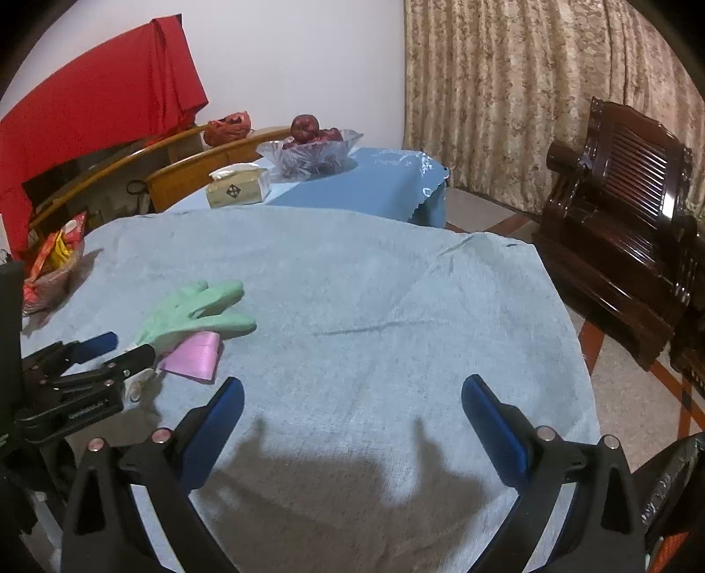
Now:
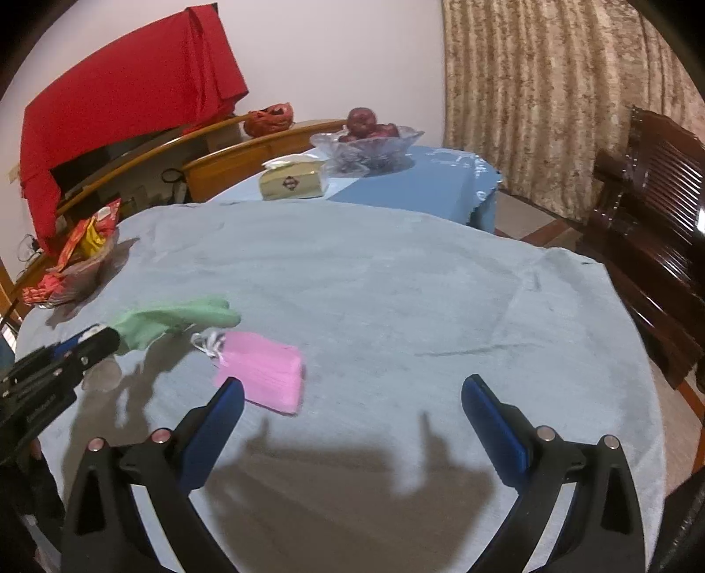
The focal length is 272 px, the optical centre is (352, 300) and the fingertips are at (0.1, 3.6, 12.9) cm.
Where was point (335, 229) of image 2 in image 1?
[267, 231]
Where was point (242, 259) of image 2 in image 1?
[187, 263]
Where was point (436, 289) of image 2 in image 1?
[347, 278]
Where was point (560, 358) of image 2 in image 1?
[464, 335]
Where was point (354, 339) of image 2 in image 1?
[280, 330]
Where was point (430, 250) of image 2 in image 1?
[349, 243]
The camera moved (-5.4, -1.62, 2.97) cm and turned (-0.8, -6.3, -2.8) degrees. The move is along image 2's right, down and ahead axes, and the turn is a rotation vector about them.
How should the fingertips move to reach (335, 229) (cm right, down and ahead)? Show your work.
Match in image 1: (267, 231)
Lens distortion: too large to triangulate
Depth ≈ 35.0 cm
Right of the camera ≈ -2.2 cm
Down from the camera ≈ -9.4 cm
From the fingertips = (right, down, depth) - fingertips = (-2.2, -9.4, 35.0) - (0.1, 3.6, 12.9) = (-2.3, -13.0, 22.1) cm
Is that point where the fingertips would close? no
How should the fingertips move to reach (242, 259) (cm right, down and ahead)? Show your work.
Match in image 1: (187, 263)
Lens distortion: too large to triangulate
Depth ≈ 32.4 cm
Right of the camera ≈ -14.1 cm
Down from the camera ≈ -5.2 cm
From the fingertips = (right, down, depth) - fingertips = (-14.1, -5.2, 32.4) - (0.1, 3.6, 12.9) = (-14.2, -8.8, 19.5) cm
Is that point where the fingertips would close? no
